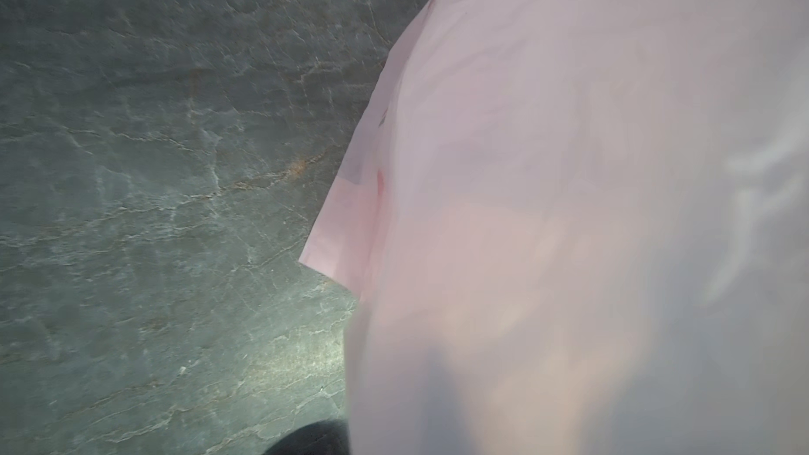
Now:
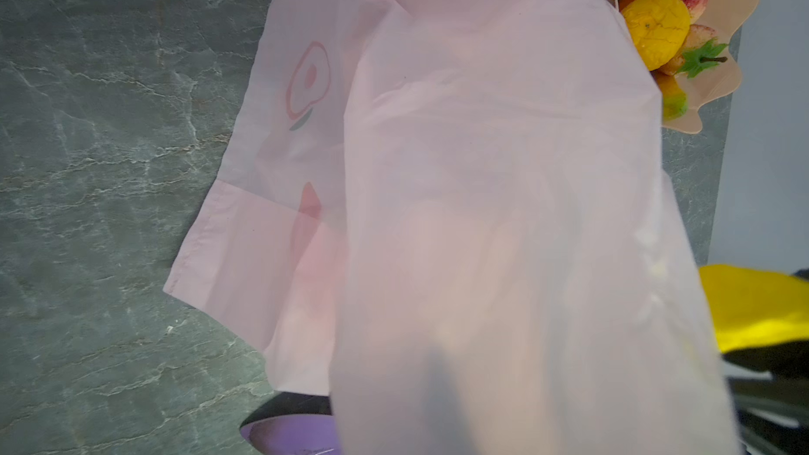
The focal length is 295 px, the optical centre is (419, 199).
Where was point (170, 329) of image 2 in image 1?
[183, 370]
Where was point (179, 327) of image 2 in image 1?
[192, 367]
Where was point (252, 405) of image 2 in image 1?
[259, 449]
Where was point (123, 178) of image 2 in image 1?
[151, 224]
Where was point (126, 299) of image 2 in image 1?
[144, 340]
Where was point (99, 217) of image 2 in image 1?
[126, 261]
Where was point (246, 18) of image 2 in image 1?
[266, 83]
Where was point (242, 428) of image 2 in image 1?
out of view
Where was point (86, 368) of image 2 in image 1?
[99, 412]
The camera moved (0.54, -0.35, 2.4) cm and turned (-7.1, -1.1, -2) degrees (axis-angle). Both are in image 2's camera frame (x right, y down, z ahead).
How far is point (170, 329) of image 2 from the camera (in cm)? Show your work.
In image 1: (183, 370)
Lens distortion: small, but non-square pixels can throw off triangulation
Depth by eye ≈ 22.7 cm
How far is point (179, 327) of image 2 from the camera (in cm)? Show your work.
In image 1: (192, 367)
Lens distortion: small, but non-square pixels can throw off triangulation
Depth by eye ≈ 22.9 cm
